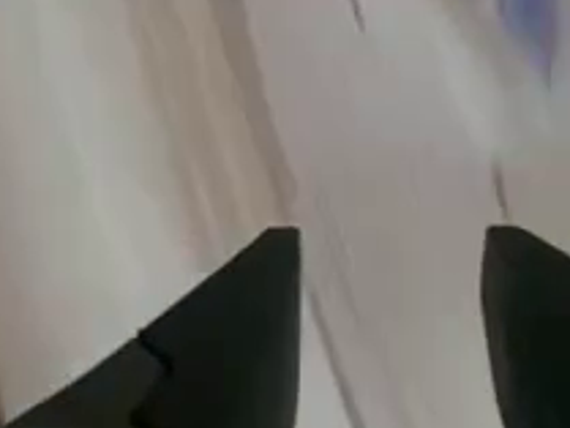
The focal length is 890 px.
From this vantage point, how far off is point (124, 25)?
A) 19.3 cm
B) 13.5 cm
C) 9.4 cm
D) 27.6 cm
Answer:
A
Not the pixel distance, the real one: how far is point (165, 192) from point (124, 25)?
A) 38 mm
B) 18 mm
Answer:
A
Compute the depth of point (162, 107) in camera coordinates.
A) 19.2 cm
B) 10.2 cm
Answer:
A
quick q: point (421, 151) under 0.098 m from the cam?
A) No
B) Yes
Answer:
A
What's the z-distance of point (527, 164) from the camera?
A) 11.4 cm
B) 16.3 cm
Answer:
B
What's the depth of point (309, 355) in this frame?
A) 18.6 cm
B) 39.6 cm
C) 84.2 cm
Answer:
A
